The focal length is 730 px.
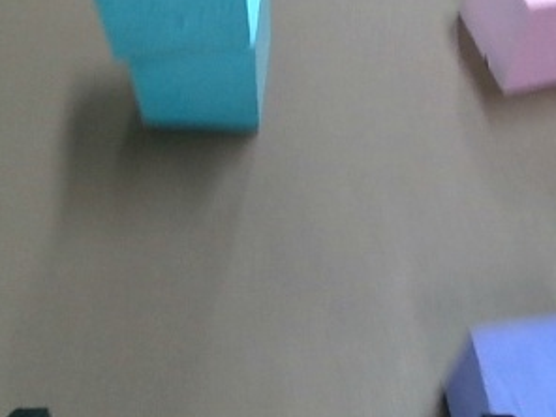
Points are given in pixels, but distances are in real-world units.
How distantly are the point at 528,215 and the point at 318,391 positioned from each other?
12.8 cm

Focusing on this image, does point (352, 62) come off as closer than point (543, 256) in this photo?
No

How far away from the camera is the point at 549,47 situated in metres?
0.35

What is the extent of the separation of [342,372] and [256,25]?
15.4 centimetres

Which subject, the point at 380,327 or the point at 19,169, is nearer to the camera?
the point at 380,327

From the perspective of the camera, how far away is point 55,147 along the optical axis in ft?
1.19

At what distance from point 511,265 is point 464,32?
0.15 m

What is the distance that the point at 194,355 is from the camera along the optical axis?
0.999 ft

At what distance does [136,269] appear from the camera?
32.6 cm

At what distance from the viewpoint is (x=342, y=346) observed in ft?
1.00

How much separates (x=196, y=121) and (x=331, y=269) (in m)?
0.10

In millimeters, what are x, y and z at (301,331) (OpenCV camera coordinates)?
(10, 51, 308)

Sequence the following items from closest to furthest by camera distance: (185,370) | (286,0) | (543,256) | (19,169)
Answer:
(185,370), (543,256), (19,169), (286,0)

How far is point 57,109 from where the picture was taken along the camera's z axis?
1.234 feet

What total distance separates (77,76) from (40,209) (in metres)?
0.08

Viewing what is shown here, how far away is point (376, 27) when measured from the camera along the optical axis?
40.1 centimetres

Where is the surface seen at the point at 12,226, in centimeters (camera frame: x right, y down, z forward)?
(-12.1, 0.8, 33.9)

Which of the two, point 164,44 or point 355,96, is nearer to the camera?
point 164,44

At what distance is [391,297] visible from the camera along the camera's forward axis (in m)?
0.32

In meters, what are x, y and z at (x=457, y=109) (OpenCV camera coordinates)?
(0.093, -0.051, 0.369)

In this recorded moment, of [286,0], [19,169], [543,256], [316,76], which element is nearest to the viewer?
[543,256]

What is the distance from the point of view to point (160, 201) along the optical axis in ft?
1.13

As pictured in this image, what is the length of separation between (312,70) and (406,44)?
2.19 inches
